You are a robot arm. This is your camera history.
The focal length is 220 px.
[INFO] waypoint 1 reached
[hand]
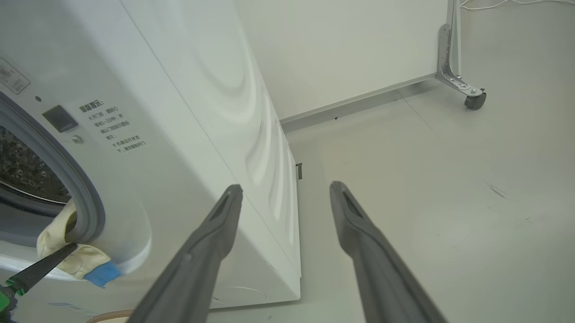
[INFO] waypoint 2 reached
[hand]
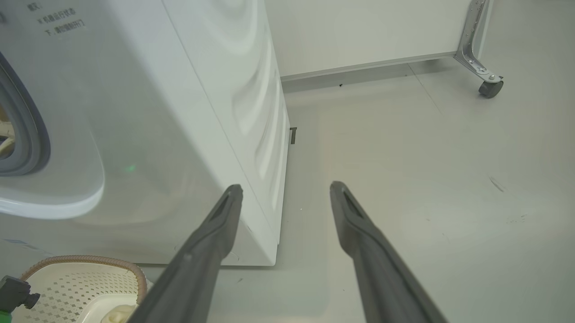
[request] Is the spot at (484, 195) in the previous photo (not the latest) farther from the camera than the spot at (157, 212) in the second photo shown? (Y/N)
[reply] Y
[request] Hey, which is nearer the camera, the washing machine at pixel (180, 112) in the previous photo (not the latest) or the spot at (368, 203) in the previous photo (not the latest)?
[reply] the washing machine at pixel (180, 112) in the previous photo (not the latest)
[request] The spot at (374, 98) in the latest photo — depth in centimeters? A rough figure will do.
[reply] 69 centimetres
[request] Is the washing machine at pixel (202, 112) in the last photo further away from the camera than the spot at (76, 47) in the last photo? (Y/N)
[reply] Y
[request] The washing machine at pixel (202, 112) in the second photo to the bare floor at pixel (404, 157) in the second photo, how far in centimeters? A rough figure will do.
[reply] 48 centimetres
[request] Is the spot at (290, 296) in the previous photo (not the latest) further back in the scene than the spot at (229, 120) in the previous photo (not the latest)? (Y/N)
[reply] Y
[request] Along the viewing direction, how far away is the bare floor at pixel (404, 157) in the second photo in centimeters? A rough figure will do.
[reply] 52 centimetres
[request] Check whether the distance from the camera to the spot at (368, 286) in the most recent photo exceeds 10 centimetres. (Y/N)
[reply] N
